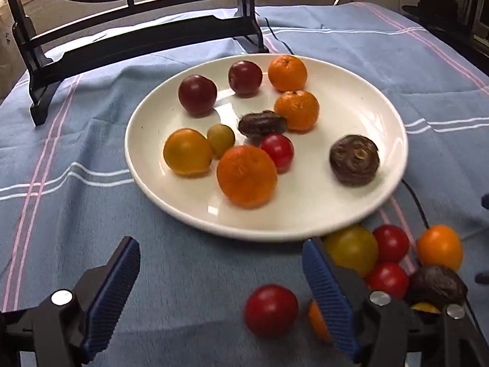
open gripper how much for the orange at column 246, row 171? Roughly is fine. My estimate is 4 centimeters.
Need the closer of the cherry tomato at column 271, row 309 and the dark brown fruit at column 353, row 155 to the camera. That's the cherry tomato.
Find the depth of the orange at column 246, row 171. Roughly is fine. I'd say 19 centimeters.
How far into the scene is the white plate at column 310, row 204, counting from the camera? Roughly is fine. About 21 centimeters.
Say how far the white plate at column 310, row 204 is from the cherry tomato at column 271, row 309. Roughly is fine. Straight line: 9 centimeters.
